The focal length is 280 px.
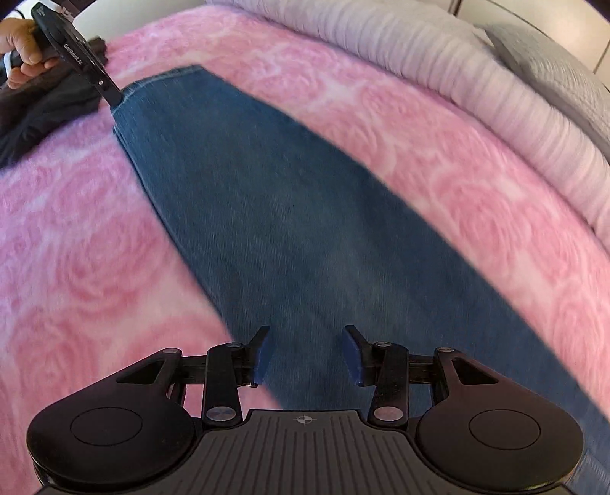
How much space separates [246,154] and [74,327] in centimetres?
22.3

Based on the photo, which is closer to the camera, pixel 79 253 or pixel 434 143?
pixel 79 253

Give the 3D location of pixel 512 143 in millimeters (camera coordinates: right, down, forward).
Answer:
(317, -187, 328)

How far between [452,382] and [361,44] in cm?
51.2

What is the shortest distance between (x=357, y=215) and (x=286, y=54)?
0.357 metres

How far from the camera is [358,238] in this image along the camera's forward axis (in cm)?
23.0

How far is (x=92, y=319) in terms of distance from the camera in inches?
6.61

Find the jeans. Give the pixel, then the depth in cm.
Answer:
[285,229], 22.6 cm

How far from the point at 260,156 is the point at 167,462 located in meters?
0.265

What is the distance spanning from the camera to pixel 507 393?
0.182 feet

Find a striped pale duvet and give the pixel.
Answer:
[476,88]

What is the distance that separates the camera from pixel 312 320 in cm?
19.4

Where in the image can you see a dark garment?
(45, 107)

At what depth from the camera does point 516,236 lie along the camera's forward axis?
0.261 m

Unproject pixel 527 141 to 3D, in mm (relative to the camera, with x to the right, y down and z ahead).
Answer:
(335, -187, 307)

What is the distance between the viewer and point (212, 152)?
257 millimetres

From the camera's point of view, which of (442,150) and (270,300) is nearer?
(270,300)

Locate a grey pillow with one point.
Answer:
[553,65]

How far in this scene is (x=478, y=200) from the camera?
276 mm

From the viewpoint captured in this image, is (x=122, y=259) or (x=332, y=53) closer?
(x=122, y=259)

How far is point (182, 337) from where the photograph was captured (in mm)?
178
